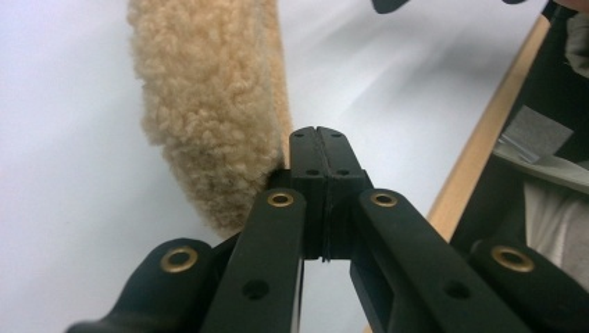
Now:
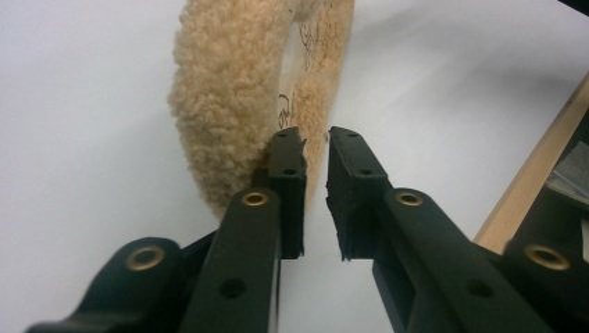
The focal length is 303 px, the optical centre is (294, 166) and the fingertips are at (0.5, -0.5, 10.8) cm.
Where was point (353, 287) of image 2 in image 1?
[329, 288]
